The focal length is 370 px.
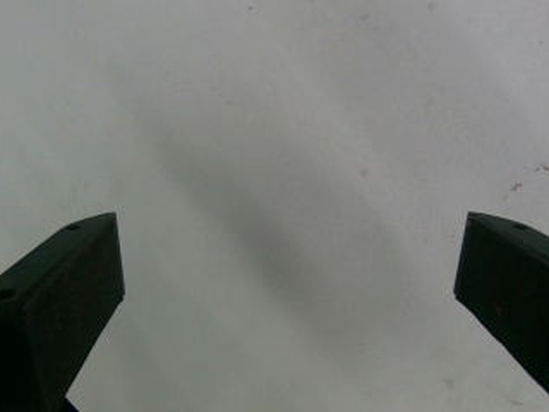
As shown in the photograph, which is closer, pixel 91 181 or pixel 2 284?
pixel 2 284

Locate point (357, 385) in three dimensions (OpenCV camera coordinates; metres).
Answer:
(0.035, 0.075, 0.158)

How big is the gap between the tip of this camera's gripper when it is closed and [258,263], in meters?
0.046

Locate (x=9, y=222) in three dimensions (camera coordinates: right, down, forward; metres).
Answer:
(-0.116, 0.007, 0.156)

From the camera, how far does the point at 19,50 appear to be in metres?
0.147

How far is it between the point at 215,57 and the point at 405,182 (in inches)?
3.49

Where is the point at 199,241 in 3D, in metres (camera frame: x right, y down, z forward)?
(-0.031, 0.015, 0.154)

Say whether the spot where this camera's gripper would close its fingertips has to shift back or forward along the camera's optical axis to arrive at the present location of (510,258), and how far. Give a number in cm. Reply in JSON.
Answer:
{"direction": "back", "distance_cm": 3.4}

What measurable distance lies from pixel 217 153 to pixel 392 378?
11.8 cm

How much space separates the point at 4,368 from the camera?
5.7cm

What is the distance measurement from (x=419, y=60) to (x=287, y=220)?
0.256ft

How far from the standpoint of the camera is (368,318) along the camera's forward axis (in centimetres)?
15.5

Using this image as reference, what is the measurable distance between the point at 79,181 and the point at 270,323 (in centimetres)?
10.0

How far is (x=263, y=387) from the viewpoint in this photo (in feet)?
0.526

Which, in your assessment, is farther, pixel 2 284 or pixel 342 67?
pixel 342 67

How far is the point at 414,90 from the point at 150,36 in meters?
0.104

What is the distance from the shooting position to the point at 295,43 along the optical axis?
14.2 centimetres

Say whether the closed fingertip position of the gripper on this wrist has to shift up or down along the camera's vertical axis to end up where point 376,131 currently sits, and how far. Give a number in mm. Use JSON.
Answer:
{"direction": "up", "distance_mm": 35}

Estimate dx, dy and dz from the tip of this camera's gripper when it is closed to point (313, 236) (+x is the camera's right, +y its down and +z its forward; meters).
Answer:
(0.012, 0.006, 0.039)

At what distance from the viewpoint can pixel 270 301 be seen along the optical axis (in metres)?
0.156

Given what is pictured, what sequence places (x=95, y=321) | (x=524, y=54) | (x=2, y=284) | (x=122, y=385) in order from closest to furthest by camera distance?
(x=2, y=284)
(x=95, y=321)
(x=524, y=54)
(x=122, y=385)

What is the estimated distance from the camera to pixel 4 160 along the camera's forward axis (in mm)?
153

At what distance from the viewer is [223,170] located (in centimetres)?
15.0

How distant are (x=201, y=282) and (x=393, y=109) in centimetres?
10.3

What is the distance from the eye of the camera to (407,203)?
0.148 metres

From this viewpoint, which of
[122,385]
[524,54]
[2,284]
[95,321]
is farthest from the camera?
[122,385]

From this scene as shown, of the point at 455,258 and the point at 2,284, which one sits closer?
the point at 2,284
